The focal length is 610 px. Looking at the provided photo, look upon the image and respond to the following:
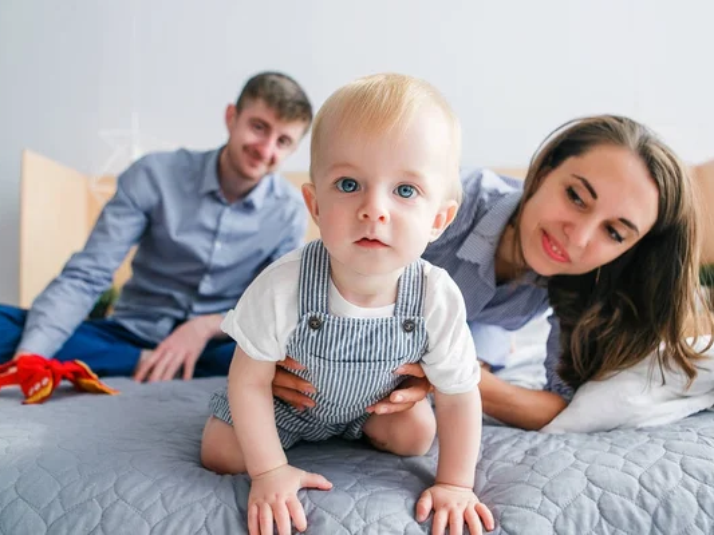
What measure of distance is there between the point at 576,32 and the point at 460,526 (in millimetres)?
2119

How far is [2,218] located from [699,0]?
2.83 metres

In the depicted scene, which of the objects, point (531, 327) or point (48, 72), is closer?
point (531, 327)

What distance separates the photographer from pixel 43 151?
8.23ft

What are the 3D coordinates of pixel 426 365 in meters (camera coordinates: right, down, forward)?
(0.09, 0.12, 0.76)

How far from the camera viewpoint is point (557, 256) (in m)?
1.02

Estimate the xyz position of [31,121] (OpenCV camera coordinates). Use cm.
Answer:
(-133, -60, 251)

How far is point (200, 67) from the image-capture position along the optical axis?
2376 millimetres

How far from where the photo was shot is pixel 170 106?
7.92 feet

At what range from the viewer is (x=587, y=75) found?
89.6 inches

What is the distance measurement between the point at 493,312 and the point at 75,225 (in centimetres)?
184

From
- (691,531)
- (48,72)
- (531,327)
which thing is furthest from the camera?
(48,72)

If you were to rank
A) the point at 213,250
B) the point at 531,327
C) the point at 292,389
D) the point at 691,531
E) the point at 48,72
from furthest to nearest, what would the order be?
1. the point at 48,72
2. the point at 531,327
3. the point at 213,250
4. the point at 292,389
5. the point at 691,531

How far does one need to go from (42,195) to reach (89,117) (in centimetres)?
42

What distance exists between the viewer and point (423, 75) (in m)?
2.30

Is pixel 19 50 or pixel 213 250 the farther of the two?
pixel 19 50

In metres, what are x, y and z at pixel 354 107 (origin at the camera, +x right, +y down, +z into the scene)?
(0.00, -0.17, 0.65)

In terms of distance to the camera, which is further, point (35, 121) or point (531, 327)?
point (35, 121)

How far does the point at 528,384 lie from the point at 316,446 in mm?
583

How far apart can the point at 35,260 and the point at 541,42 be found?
2.07 meters

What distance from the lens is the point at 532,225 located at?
1047 mm

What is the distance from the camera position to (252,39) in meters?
2.35

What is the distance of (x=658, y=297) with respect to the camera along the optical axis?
1040mm
